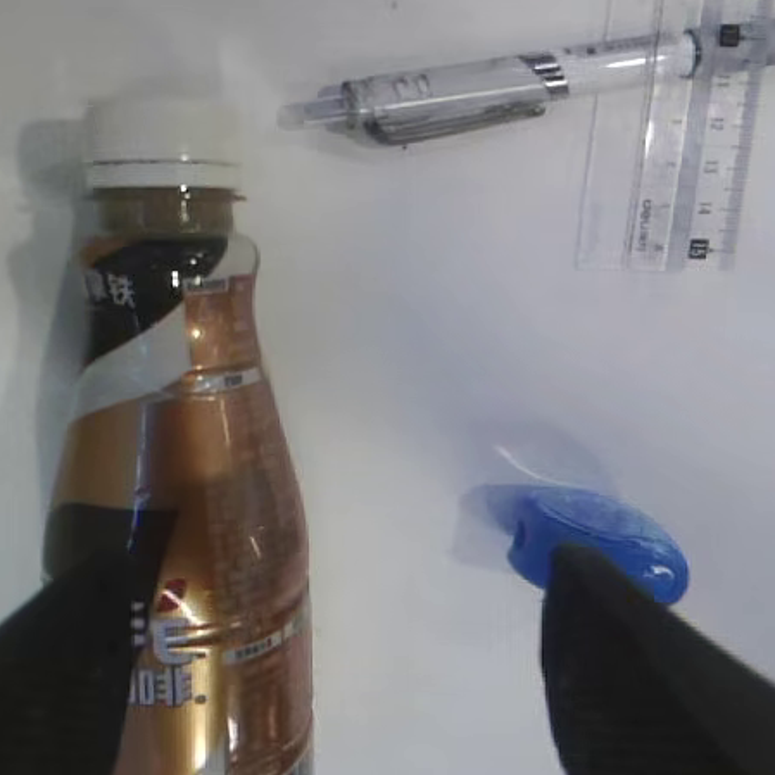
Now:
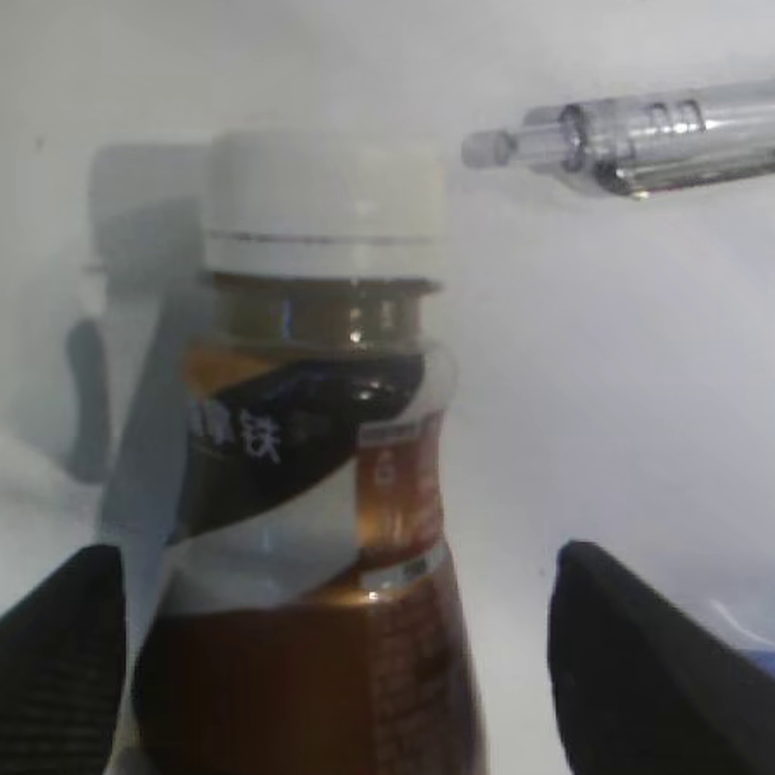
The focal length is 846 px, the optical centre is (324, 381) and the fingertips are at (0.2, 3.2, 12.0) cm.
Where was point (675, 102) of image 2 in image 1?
[412, 77]
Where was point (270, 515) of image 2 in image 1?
[130, 344]
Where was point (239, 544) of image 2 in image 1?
[113, 364]
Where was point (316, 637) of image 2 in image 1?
[162, 418]
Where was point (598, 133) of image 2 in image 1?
[361, 100]
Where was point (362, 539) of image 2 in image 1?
[190, 356]
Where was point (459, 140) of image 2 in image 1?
[275, 111]
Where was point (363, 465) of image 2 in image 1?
[189, 308]
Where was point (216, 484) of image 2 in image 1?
[98, 328]
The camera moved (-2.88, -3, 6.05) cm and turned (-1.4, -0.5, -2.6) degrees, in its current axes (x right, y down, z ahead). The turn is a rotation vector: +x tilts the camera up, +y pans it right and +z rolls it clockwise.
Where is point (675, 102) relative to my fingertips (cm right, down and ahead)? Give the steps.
In image 1: (412, 77)
Lens distortion: small
With the camera's turn undone = (412, 77) rotated by (1.4, 0.5, 2.6) degrees = (435, 58)
Parallax in x = 435 - 675 = -240 px
Pixels from centre = 435 - 324 = 111 px
Depth = (focal length * move right - pixels from centre * move ahead) / parallax = (846 * (-2.88) - 111 * 6.05) / (-240) = (-2436.48 - 671.55) / (-240) = -3108.03 / (-240) = 13.0 cm
Right of the camera = (x - centre x) * depth / focal length = (675 - 324) * 13.0 / 846 = 5.4 cm
Down from the camera = (y - centre y) * depth / focal length = (102 - 381) * 13.0 / 846 = -4.3 cm
From the fingertips = (right, down, depth) - fingertips = (5.4, -4.3, 13.0) - (0.2, 3.2, 12.0) = (5.2, -7.5, 1.0) cm
Between the fingers? no
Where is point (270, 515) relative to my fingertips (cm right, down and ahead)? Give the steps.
In image 1: (130, 344)
Lens distortion: small
With the camera's turn undone = (130, 344) rotated by (1.4, 0.5, 2.6) degrees = (140, 315)
Parallax in y = 315 - 515 = -200 px
Pixels from centre = 315 - 381 = -66 px
Depth = (focal length * move down - pixels from centre * move ahead) / parallax = (846 * (-3) - (-66) * 6.05) / (-200) = (-2538 - (-399.3)) / (-200) = -2138.7 / (-200) = 10.7 cm
Right of the camera = (x - centre x) * depth / focal length = (270 - 324) * 10.7 / 846 = -0.7 cm
Down from the camera = (y - centre y) * depth / focal length = (515 - 381) * 10.7 / 846 = 1.7 cm
From the fingertips = (right, down, depth) - fingertips = (-0.7, 1.7, 10.7) - (0.2, 3.2, 12.0) = (-0.9, -1.5, -1.3) cm
Between the fingers? no
